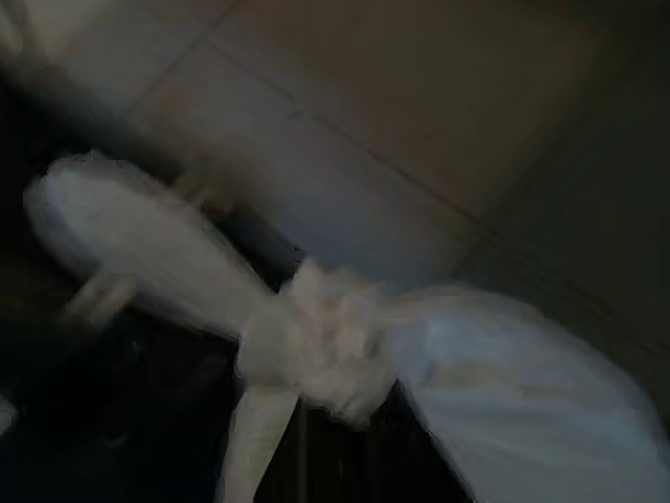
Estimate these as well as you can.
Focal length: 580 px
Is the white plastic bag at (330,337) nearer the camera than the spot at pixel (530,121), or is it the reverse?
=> white plastic bag at (330,337)
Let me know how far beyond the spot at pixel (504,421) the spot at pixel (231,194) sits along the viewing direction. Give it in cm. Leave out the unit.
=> 70.2
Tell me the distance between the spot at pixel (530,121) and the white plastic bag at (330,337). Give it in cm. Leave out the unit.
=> 81.4
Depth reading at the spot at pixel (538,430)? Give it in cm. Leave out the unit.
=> 12.8
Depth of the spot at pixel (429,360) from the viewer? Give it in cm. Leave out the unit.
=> 11.8
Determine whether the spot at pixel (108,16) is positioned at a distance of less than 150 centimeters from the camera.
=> yep
